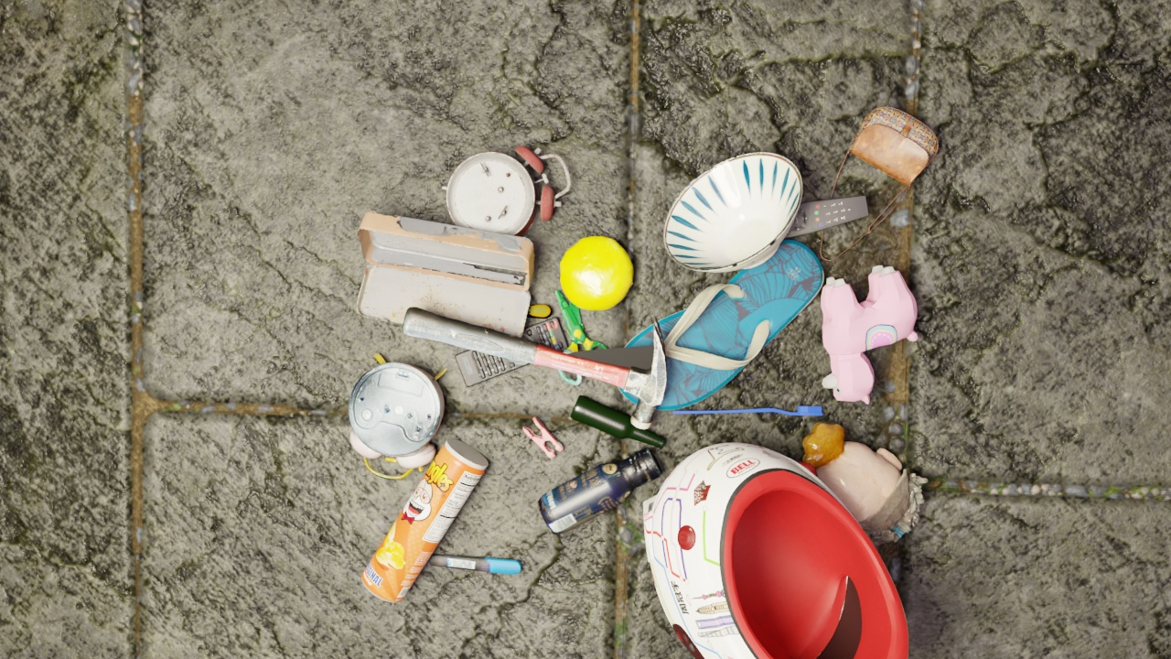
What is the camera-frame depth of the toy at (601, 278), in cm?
105.1
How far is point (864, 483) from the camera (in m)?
0.986
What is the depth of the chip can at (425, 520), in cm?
107.3
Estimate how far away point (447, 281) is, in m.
0.985
